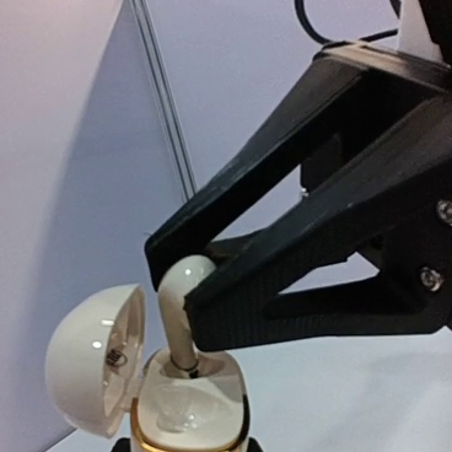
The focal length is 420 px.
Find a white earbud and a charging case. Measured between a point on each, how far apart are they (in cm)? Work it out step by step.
White earbud: pixel (178, 334), depth ≈ 9.2 cm
Charging case: pixel (187, 424), depth ≈ 7.6 cm
Difference in the image plane ≈ 1.5 cm
Depth difference = 9.2 - 7.6 = 1.6 cm
Total distance = sqrt(difference in the image plane^2 + depth difference^2) = sqrt(1.5^2 + 1.6^2) = 2.2 cm
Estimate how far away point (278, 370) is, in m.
0.746
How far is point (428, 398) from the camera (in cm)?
51.6
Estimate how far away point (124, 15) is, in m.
0.932
